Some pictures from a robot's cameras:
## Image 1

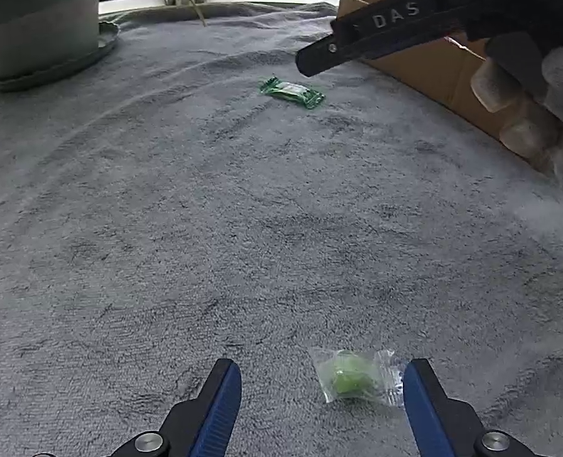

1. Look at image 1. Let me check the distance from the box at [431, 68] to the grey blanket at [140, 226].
268 mm
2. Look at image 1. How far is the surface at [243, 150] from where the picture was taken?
236 mm
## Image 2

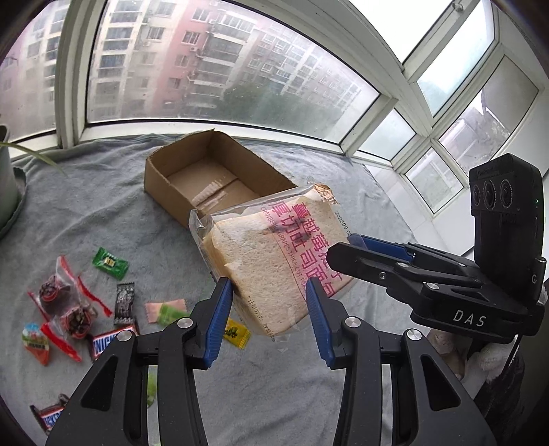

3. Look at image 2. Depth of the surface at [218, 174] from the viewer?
370 mm
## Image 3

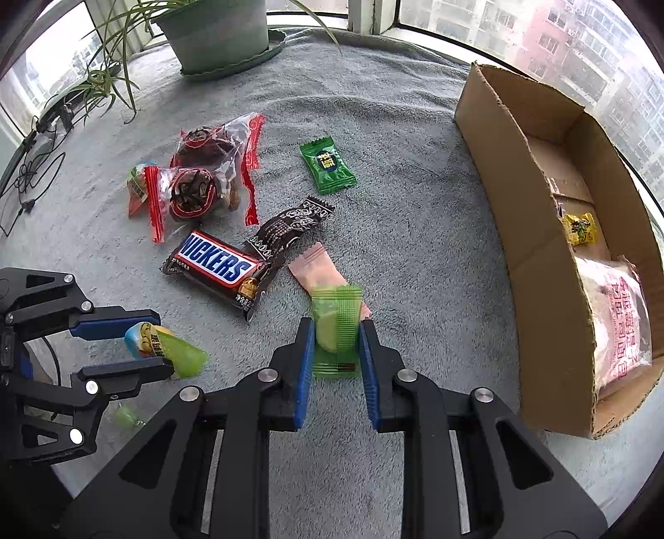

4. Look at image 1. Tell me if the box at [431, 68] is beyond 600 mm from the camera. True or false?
false
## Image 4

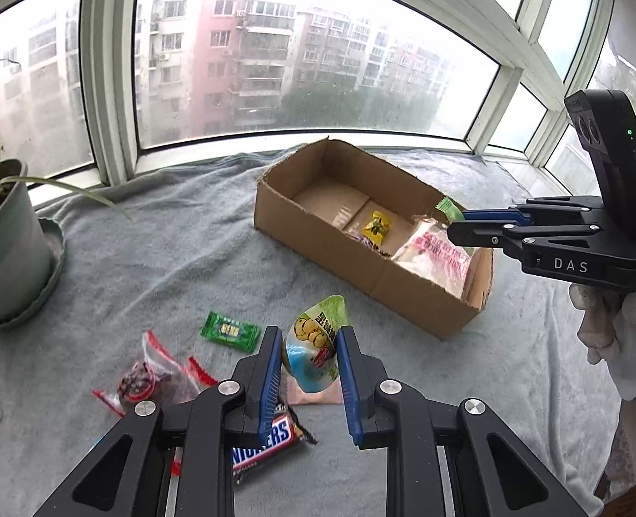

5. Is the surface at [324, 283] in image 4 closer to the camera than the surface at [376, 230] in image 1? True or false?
false
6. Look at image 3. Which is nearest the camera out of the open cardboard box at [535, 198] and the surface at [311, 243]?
the open cardboard box at [535, 198]
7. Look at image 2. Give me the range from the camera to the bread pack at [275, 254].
131 mm
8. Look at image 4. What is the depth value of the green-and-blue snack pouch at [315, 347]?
107 mm
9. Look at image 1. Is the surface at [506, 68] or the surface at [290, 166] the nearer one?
the surface at [506, 68]
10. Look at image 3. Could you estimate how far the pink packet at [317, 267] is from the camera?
138 mm
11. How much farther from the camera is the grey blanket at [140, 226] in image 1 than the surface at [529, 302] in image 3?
77 mm
